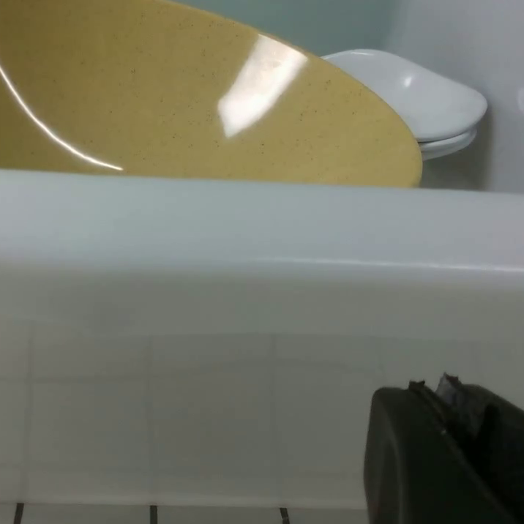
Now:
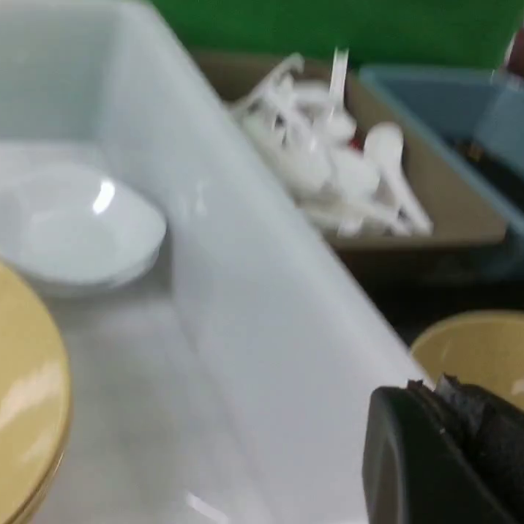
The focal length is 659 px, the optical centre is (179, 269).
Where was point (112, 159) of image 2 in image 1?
[412, 56]
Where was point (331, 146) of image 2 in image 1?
out of view
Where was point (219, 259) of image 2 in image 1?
out of view
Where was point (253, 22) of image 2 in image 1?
out of view
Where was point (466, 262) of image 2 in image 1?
out of view
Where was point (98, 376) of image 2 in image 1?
hidden
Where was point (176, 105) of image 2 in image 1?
out of view
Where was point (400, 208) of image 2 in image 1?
out of view
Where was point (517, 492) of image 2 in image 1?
on the gripper
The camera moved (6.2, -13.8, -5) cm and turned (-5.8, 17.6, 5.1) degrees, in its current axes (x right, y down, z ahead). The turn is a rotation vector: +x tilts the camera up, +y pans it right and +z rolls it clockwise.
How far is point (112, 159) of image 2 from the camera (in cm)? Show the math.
Same point in image 1: (412, 56)
Lens distortion: small
Corrected for the turn = (412, 56) rotated by (5.8, -17.6, -5.1) degrees = (183, -18)
Shift in y = -18 - 159 = -177 px
Pixels from centre = -18 - 269 = -287 px
Depth = (focal length · move down - pixels from centre · move ahead) / shift = (659 · (-13.8) - (-287) · (-5)) / (-177) = (-9094.2 - 1435) / (-177) = -10529.2 / (-177) = 59.5 cm
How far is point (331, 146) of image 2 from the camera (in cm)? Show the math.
Same point in image 1: out of view, so can't triangulate
Estimated depth ≈ 64.6 cm
